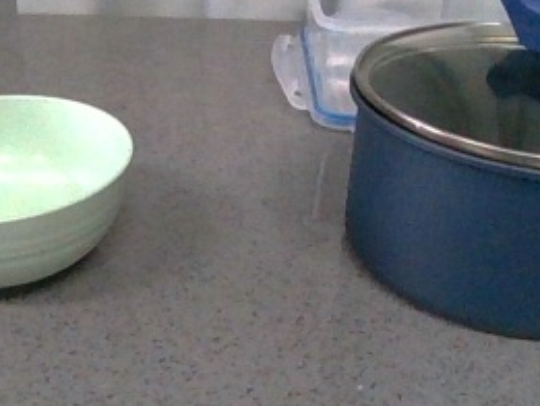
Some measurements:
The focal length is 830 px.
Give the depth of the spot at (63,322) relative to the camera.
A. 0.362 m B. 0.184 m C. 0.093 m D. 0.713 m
A
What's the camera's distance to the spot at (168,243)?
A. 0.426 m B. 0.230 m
A
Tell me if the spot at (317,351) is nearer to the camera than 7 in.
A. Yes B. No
B
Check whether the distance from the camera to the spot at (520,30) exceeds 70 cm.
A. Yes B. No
B
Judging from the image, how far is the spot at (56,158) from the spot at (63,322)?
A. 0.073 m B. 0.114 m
B
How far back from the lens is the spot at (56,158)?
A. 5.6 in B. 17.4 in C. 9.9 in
B
